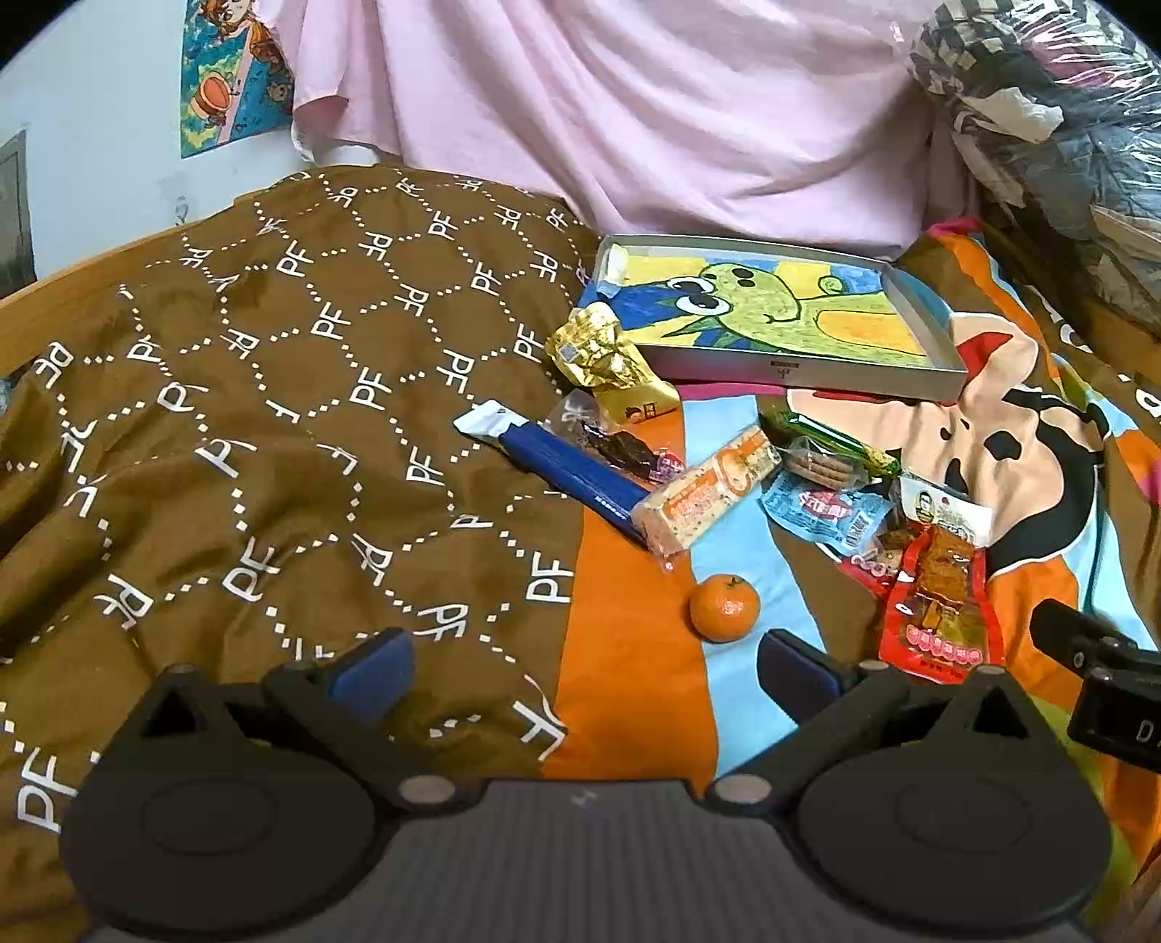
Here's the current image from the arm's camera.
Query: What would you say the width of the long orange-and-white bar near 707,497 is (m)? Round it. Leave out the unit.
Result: 0.04
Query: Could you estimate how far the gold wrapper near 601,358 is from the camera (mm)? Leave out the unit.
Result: 410
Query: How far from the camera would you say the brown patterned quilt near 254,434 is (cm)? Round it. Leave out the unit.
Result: 24
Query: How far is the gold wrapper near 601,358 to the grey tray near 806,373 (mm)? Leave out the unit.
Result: 170
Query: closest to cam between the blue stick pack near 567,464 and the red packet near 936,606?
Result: red packet
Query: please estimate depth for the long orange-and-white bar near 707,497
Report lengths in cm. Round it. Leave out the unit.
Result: 33
